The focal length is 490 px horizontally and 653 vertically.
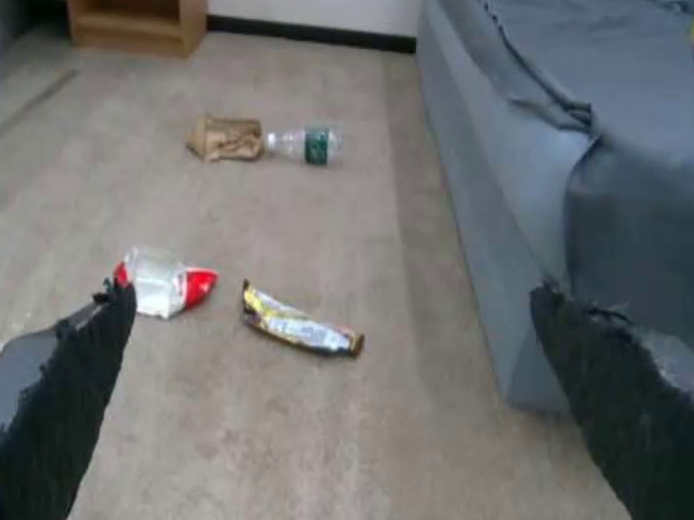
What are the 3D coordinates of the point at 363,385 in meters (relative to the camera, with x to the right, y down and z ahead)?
(0.022, 0.136, 0.697)

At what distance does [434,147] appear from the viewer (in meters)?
1.35

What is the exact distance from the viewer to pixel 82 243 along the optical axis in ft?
2.78

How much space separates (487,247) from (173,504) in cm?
55.8

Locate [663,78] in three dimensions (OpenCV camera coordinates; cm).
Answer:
(43.0, -18.4, 72.4)

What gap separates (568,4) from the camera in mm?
1034

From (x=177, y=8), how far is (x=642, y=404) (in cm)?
199.8

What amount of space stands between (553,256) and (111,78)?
1.36 metres

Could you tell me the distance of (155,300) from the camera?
2.433ft

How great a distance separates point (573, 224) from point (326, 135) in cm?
72.0

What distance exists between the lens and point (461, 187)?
1.02 meters

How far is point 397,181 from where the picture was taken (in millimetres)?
1182

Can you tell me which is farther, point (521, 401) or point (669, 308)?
point (521, 401)

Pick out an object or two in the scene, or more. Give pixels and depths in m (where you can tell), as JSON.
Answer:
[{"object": "gold-black snack wrapper", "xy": [302, 321], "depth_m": 0.752}, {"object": "red-and-white wrapper", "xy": [166, 283], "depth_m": 0.746}, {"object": "small clear bottle", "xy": [305, 144]}, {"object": "crumpled brown paper bag", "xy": [226, 138], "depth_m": 1.150}]

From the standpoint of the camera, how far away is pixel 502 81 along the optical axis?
77.4 centimetres

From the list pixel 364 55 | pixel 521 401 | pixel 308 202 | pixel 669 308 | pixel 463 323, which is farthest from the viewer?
pixel 364 55

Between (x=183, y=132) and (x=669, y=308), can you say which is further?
(x=183, y=132)

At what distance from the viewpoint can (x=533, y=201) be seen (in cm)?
60.2
